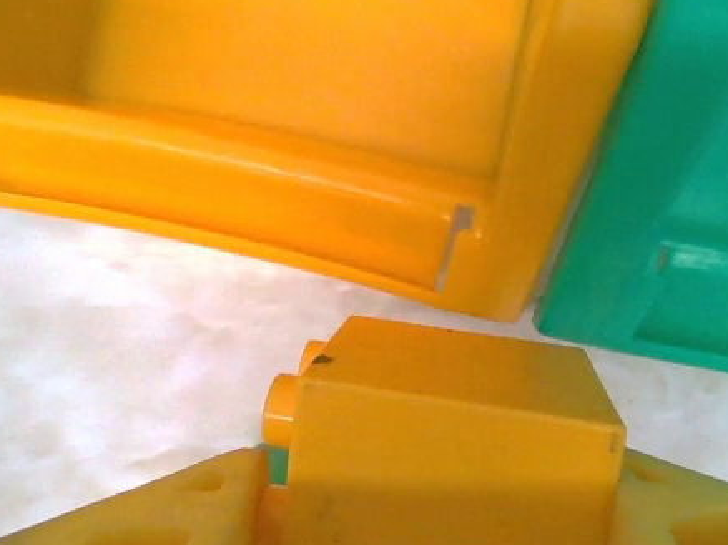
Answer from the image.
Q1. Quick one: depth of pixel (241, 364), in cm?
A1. Its depth is about 16.0 cm.

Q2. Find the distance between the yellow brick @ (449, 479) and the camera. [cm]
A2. 7.5 cm or so.

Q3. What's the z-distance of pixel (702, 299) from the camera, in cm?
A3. Roughly 9.7 cm.

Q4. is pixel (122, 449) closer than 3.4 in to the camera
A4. no

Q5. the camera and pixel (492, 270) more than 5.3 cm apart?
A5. yes

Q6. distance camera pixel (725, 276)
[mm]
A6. I'd estimate 93 mm.

